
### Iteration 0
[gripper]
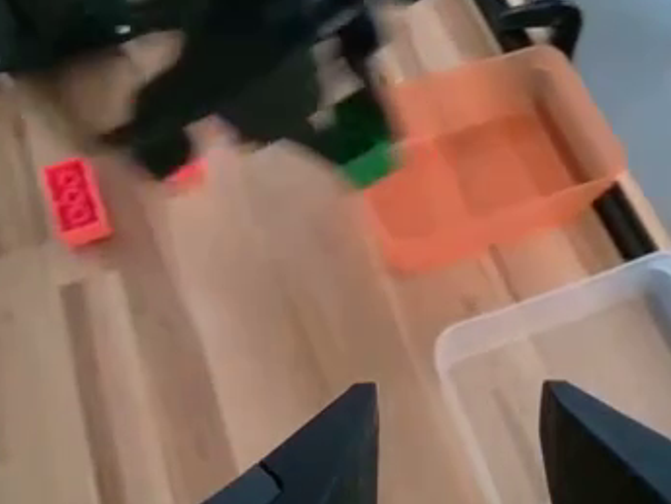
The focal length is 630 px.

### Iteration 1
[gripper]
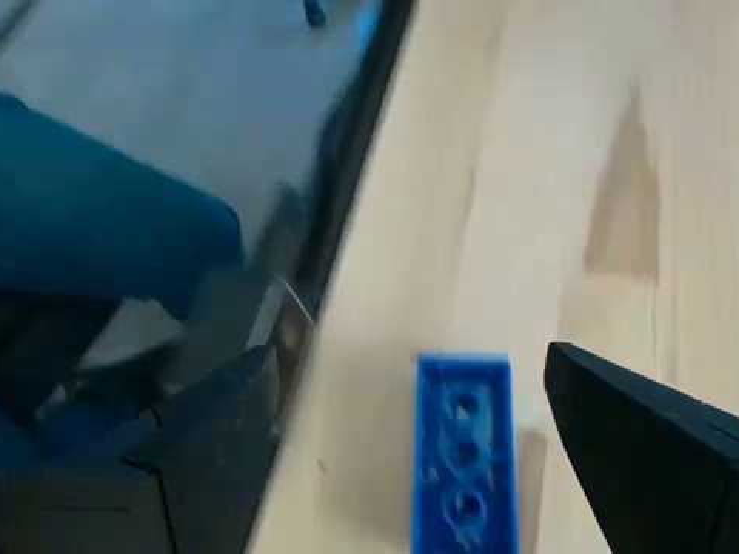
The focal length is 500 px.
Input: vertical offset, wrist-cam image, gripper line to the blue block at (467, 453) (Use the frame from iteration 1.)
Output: 0.052 m down.
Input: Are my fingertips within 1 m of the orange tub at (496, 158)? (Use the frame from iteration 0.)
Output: Yes.
